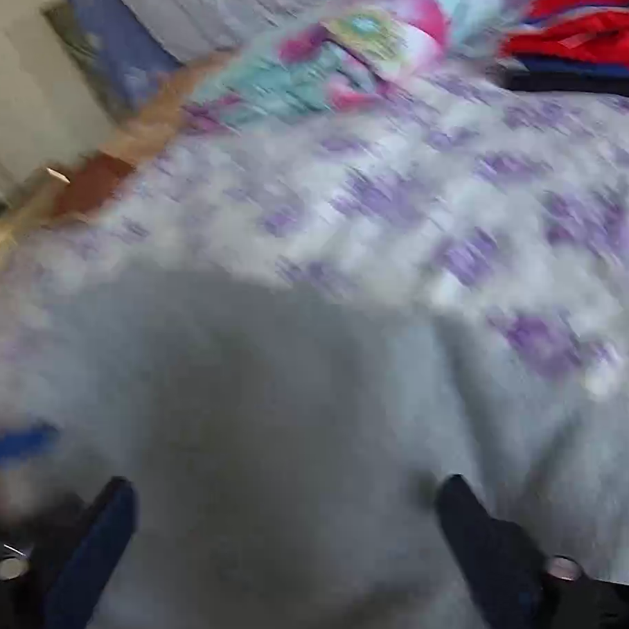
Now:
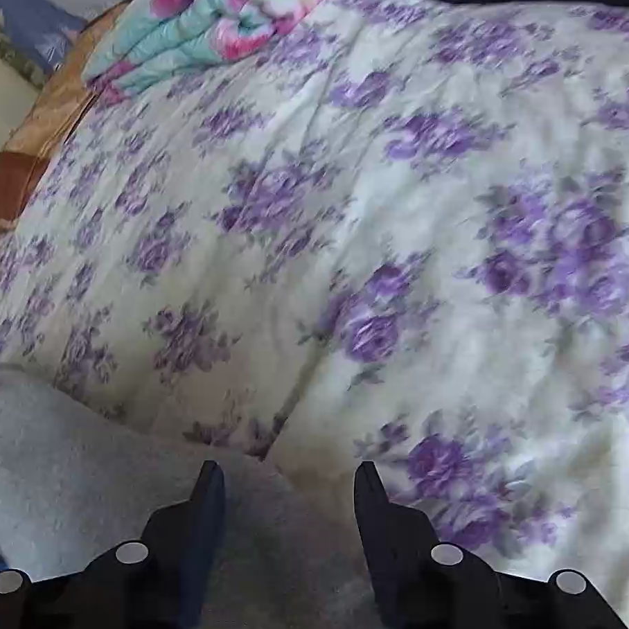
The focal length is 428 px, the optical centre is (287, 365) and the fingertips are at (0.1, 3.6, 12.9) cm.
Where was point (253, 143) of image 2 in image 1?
[366, 162]
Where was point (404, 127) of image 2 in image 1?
[484, 160]
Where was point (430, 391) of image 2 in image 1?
[515, 292]
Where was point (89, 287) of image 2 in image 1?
[204, 249]
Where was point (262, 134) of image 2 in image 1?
[373, 157]
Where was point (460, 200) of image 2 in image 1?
[525, 199]
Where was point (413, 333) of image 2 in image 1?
[500, 265]
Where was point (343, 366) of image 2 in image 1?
[449, 282]
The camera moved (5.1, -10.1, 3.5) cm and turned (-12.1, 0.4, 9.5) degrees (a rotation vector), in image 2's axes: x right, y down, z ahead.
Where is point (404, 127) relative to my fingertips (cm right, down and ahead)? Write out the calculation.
Same point in image 1: (484, 160)
Lens distortion: too large to triangulate
Depth ≈ 19.1 cm
Right of the camera ≈ 6.1 cm
Down from the camera ≈ -12.4 cm
Offset = (right, down, depth) − fingertips = (6.1, -12.4, 19.1) − (0.1, 3.6, 12.9) = (6.0, -16.0, 6.2) cm
Is that point where the fingertips would close? no
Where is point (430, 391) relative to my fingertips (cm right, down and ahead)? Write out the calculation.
Same point in image 1: (515, 292)
Lens distortion: too large to triangulate
Depth ≈ 14.0 cm
Right of the camera ≈ 4.9 cm
Down from the camera ≈ 0.9 cm
Offset = (right, down, depth) − fingertips = (4.9, 0.9, 14.0) − (0.1, 3.6, 12.9) = (4.8, -2.7, 1.1) cm
Is that point where the fingertips would close? no
